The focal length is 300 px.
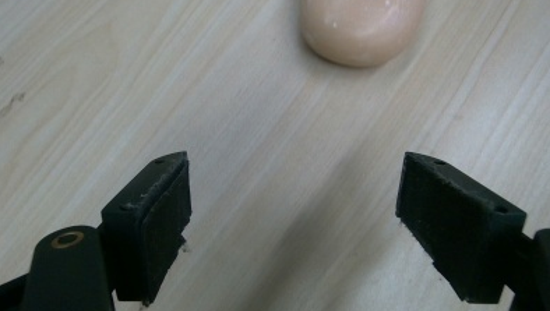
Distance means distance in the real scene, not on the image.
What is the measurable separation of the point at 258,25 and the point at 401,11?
6.8 centimetres

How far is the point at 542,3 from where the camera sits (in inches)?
6.01

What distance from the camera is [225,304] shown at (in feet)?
0.424

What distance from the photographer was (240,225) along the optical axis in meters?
0.136

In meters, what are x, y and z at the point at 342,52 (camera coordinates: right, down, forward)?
(0.030, -0.046, 0.135)

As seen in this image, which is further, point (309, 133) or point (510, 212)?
point (309, 133)

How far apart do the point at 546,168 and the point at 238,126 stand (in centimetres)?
14.0

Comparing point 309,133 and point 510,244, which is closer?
point 510,244

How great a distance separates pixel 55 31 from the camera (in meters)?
0.161

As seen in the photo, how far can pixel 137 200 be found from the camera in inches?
2.68

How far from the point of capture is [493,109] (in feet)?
0.467

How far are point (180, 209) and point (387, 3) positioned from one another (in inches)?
4.68

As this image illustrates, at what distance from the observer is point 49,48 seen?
6.27 inches

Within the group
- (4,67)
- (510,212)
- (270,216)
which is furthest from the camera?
(4,67)

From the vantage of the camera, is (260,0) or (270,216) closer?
(270,216)

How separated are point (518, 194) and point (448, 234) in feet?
0.277

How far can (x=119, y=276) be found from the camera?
6.8cm

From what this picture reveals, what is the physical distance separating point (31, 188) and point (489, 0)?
0.247 m

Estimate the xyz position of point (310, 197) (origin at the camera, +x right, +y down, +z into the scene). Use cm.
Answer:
(1.6, 1.9, 13.7)

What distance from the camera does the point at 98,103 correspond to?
15.1cm

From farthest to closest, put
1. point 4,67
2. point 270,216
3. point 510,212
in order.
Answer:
point 4,67 > point 270,216 > point 510,212

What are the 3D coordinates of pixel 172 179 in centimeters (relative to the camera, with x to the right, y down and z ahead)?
(-2.8, 0.6, 8.2)

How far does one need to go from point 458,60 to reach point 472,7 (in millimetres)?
31
